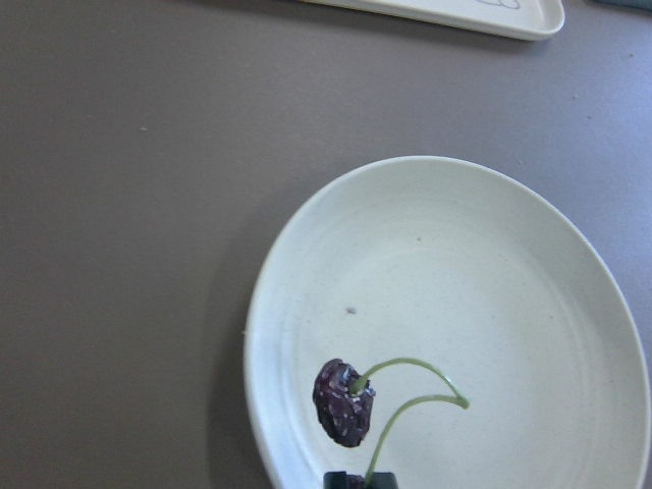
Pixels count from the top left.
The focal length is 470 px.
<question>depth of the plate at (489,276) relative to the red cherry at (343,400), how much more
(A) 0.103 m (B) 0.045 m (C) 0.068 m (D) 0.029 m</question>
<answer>A</answer>
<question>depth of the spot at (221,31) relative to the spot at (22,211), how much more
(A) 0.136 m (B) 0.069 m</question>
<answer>B</answer>
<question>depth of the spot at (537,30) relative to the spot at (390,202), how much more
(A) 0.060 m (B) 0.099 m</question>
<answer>B</answer>
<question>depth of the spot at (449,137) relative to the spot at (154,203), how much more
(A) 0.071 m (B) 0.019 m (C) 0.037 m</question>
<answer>A</answer>
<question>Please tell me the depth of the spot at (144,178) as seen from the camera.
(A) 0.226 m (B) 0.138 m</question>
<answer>A</answer>
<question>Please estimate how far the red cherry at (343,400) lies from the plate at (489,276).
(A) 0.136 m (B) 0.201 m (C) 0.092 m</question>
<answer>A</answer>
